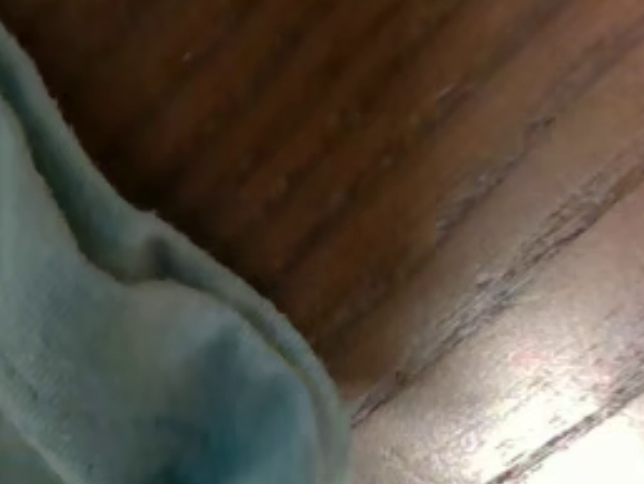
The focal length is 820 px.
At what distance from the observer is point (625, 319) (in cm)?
8.2

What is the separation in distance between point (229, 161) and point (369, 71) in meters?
0.015

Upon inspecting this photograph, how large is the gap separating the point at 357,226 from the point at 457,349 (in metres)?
0.017

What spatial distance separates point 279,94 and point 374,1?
1.1 centimetres

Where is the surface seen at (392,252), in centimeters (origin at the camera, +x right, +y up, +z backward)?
(0.6, -0.1, -7.9)

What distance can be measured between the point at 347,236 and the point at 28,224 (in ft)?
0.099

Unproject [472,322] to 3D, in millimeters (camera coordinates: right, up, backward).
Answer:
(15, -8, -82)

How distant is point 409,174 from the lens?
0.252 feet

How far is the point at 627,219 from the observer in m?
0.079

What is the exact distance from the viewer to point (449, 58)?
7.4cm

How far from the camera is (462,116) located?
2.97 inches

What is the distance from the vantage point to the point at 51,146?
74 millimetres

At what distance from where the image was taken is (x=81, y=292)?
7.7cm

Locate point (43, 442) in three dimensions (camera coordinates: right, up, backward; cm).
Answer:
(-3.0, -2.1, -8.2)

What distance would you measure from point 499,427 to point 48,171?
5.2 cm

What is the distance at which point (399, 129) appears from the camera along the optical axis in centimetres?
7.5

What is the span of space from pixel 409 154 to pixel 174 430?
0.119 feet

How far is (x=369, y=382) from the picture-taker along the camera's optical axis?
0.083 meters
